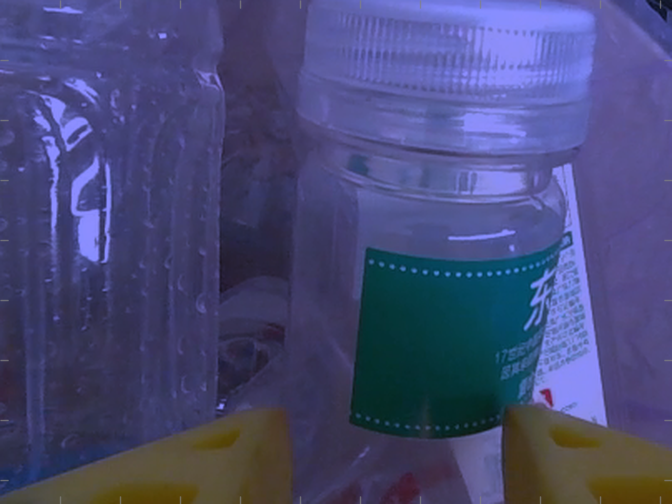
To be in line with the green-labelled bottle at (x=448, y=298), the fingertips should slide 0.8 cm to the right.
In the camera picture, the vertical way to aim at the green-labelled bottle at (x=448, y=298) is up.
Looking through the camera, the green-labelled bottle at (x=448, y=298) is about 8.8 cm away.
